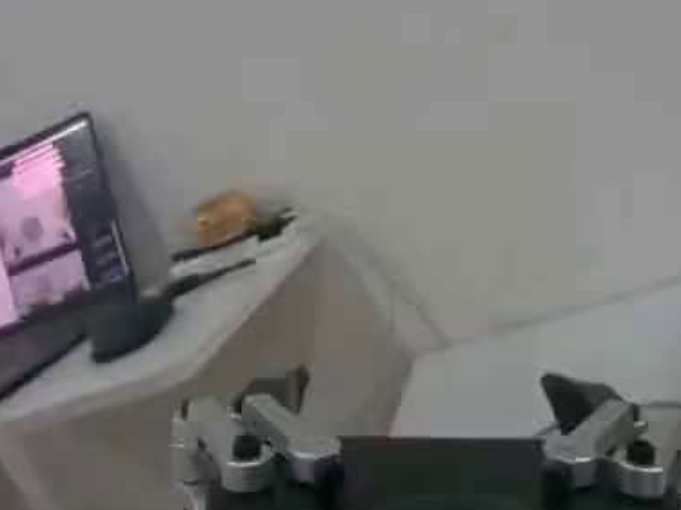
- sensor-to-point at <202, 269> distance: 715 mm
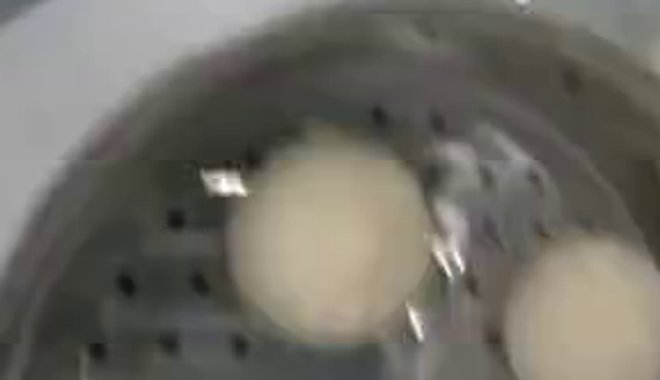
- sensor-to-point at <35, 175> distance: 423 mm
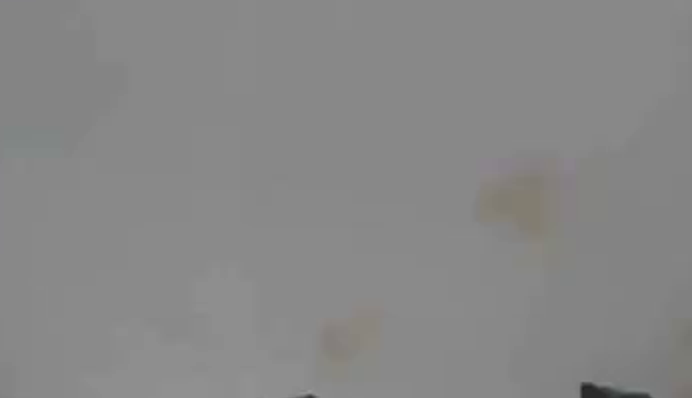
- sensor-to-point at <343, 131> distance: 637 mm
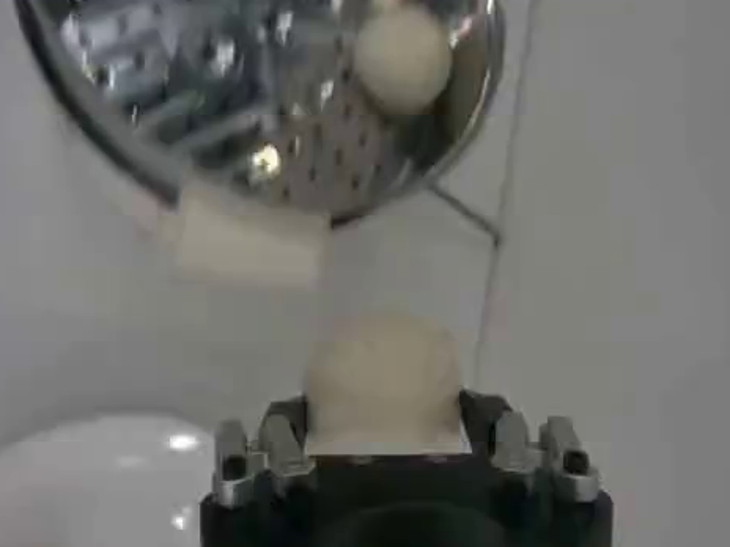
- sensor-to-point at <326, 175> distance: 370 mm
